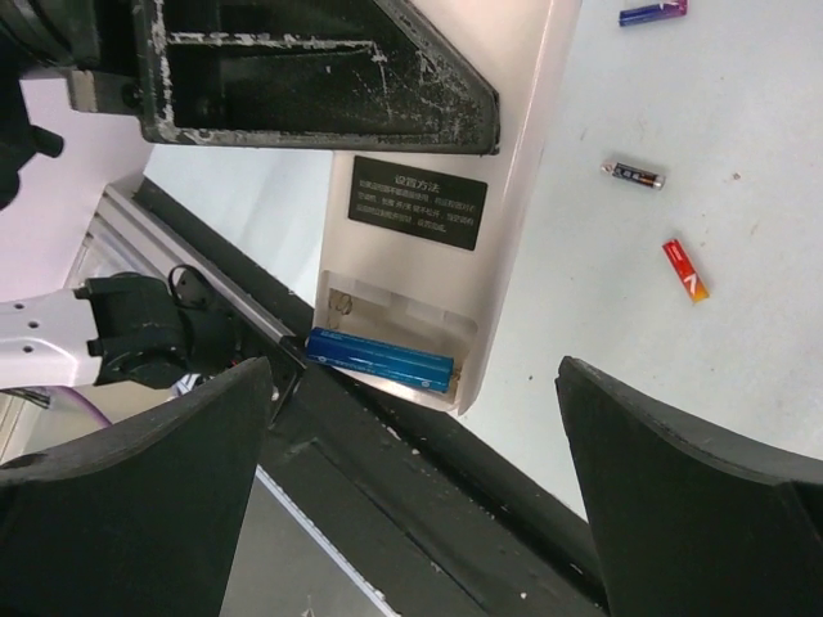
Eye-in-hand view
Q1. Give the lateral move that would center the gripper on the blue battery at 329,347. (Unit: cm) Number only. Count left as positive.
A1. +2.5

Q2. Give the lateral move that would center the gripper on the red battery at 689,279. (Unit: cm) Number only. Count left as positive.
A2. -17.6

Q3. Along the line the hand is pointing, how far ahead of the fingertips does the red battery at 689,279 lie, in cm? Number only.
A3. 13.7

